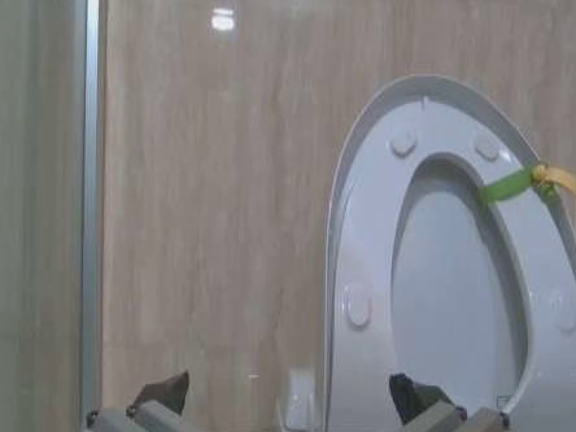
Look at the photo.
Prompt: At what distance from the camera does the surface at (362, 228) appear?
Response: about 0.599 m

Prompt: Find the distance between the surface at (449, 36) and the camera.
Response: about 0.964 m

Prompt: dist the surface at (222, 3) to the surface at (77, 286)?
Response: about 0.511 m

